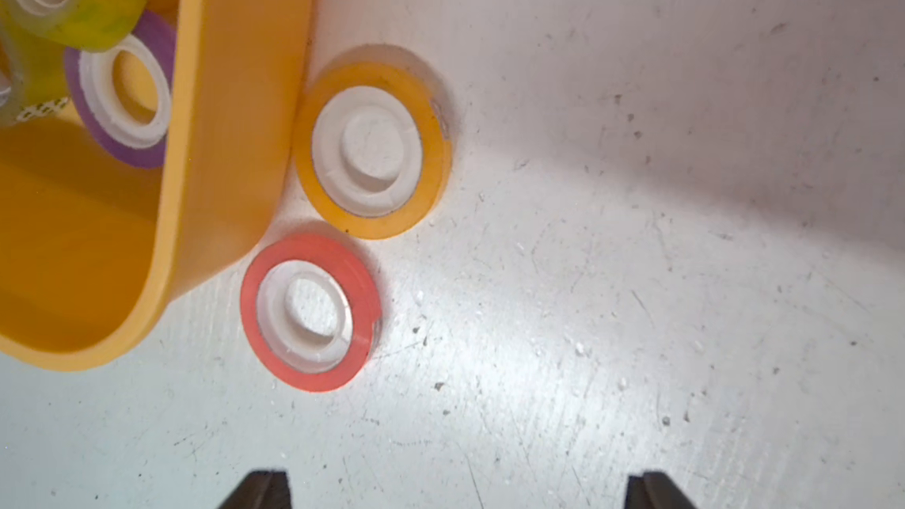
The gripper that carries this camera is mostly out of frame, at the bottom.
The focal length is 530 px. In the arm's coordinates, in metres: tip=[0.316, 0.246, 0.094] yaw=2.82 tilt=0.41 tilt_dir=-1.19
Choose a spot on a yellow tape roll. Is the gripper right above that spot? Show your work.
Yellow tape roll: pixel (363, 94)
Spot straight below the gripper: (547, 327)
Gap right in the picture ≈ -0.059 m
Gap up in the picture ≈ 0.070 m
Picture right, in the arm's axes = (cos(yaw), sin(yaw)) = (cos(2.82), sin(2.82)) = (-0.949, 0.316)
Picture up, in the arm's axes = (-sin(yaw), cos(yaw)) = (-0.316, -0.949)
Move = gap right * picture right + gap up * picture up = -0.059 * (-0.949, 0.316) + 0.070 * (-0.316, -0.949) = (0.034, -0.085) m
New position = tip + move = (0.316, 0.246) + (0.034, -0.085) = (0.350, 0.161) m
Length of the move = sqrt(0.034^2 + (-0.085)^2) = 0.092 m
Lined up (within 0.02 m)? 0.092 >= 0.02, so no
